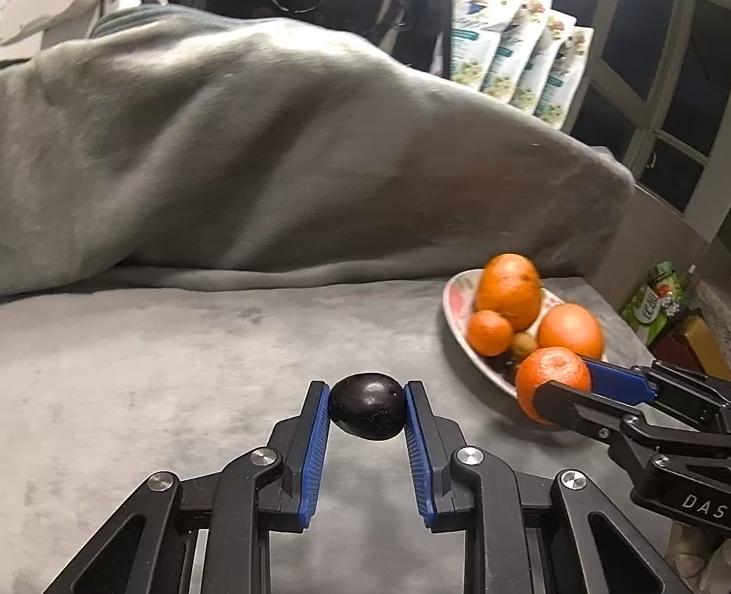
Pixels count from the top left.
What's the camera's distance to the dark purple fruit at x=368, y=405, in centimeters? 10.6
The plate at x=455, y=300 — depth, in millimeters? 292
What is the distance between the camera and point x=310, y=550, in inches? 5.4
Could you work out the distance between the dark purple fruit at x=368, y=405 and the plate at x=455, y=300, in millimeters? 204
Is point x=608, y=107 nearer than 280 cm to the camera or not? Yes.
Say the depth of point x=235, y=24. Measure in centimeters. 18.0
